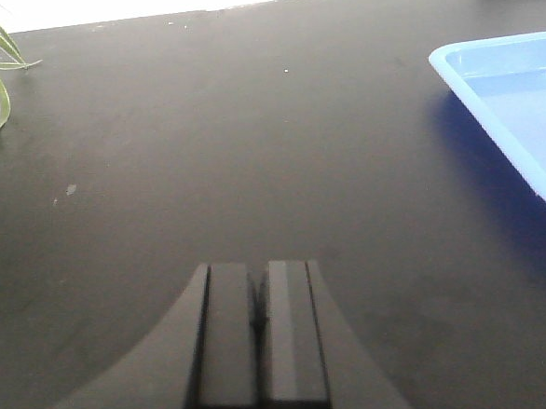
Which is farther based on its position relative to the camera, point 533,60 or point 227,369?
point 533,60

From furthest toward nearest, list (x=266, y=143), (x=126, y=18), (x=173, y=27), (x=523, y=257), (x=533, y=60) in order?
(x=126, y=18)
(x=173, y=27)
(x=533, y=60)
(x=266, y=143)
(x=523, y=257)

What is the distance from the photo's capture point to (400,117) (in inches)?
16.09

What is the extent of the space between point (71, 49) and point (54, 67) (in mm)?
63

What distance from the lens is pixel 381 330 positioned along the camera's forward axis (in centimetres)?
24.6

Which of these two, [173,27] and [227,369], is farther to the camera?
[173,27]

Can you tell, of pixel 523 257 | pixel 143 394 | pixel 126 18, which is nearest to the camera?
pixel 143 394

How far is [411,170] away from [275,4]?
490 millimetres

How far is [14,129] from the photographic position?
1.559 feet

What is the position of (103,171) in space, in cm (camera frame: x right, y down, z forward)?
(-14.7, -2.8, 39.4)

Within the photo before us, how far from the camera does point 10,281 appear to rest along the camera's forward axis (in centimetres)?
30.2

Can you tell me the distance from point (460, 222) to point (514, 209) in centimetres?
3.7

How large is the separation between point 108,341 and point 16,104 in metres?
0.39

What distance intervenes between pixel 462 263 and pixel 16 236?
0.31 meters

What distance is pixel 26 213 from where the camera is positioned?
1.174 feet

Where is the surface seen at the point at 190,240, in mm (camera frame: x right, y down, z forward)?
(-56, 25, 314)

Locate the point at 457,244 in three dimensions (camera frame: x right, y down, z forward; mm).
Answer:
(112, 24, 286)

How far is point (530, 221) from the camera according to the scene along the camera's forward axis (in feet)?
0.97

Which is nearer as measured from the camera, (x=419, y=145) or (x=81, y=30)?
(x=419, y=145)

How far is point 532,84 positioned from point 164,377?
46.0 cm

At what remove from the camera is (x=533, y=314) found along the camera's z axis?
0.24 metres

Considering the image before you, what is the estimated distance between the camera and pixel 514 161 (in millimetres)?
303

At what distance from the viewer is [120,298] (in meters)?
0.28
